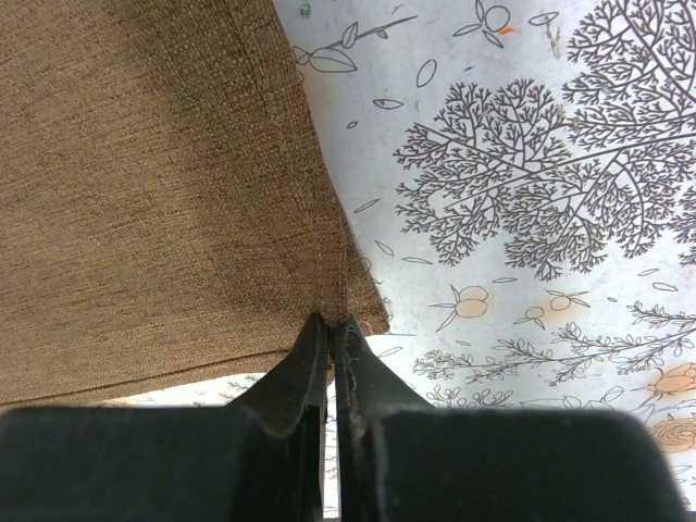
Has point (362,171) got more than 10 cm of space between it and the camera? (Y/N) Y
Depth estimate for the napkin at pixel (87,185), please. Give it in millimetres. That's 143 mm.
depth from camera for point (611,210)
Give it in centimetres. It's roughly 14.2 cm from the lens.
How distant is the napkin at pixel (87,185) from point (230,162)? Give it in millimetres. Close to 48 mm.
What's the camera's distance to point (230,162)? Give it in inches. The depth is 5.3 in.
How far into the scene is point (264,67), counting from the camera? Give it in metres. The camera is 0.120 m from point (264,67).
